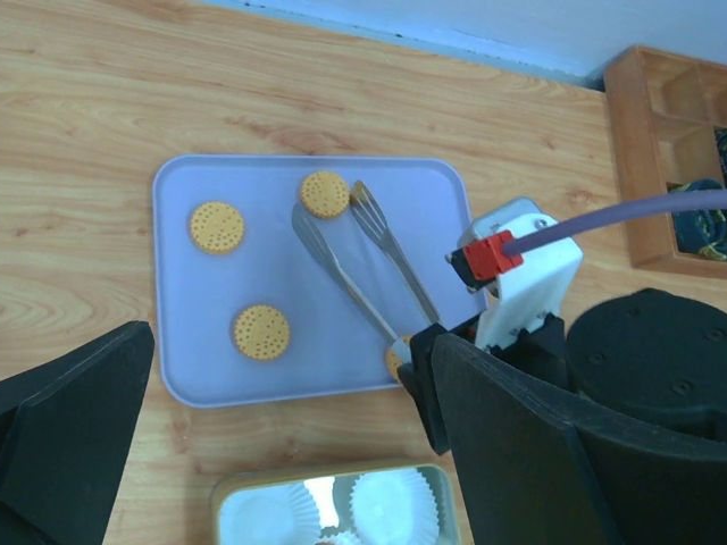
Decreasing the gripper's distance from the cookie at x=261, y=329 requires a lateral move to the left.
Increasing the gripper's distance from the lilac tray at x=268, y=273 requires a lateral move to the right.
